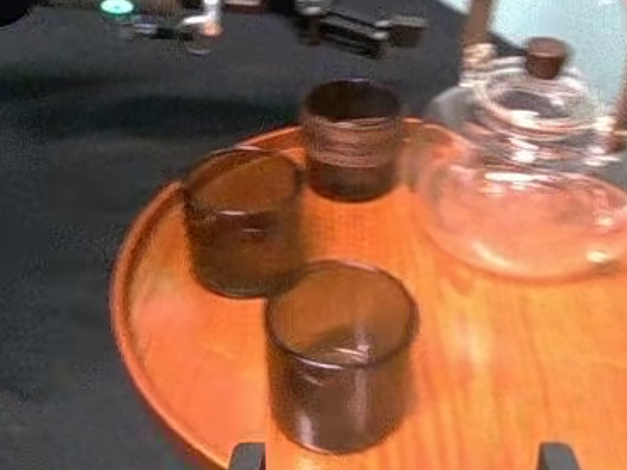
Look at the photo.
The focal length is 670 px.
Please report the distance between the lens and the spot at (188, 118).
about 55.1 cm
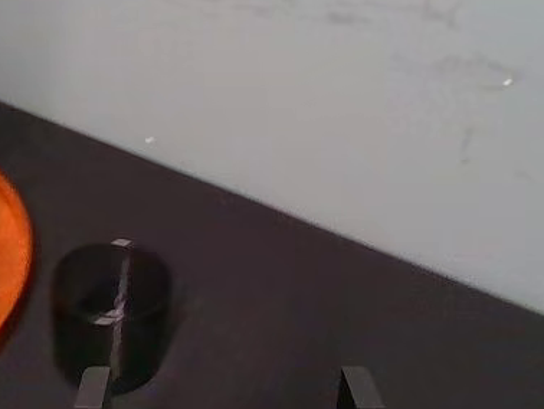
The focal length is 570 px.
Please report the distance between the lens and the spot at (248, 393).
about 32.4 cm
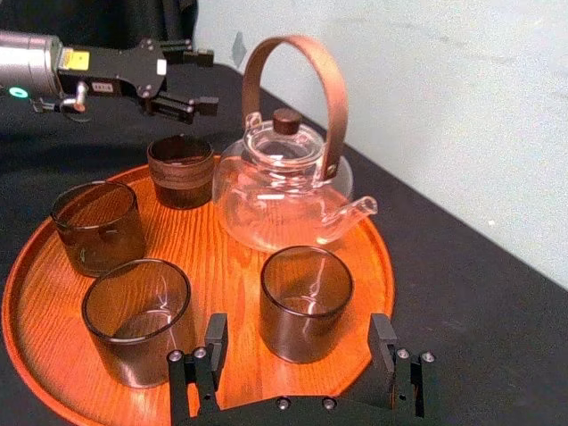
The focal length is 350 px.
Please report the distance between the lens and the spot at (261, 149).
about 32.1 cm
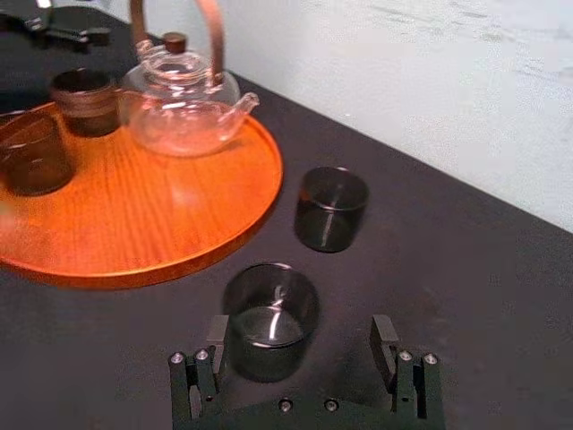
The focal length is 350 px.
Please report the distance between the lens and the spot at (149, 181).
about 38.6 cm
